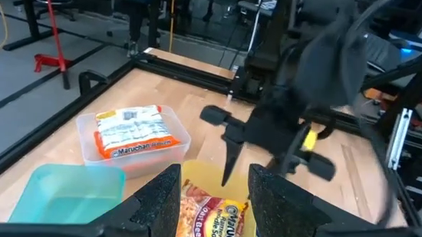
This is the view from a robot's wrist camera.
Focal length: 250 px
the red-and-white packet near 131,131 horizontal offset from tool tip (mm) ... 116 to the left
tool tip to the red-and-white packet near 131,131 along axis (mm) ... 312
